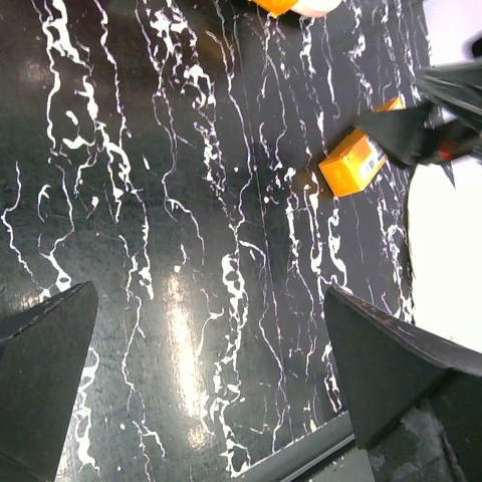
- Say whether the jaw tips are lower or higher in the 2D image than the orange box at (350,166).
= lower
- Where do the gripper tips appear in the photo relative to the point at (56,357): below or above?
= above
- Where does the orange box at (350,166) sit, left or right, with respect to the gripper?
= right
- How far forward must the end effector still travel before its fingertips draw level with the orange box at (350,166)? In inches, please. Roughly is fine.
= 11
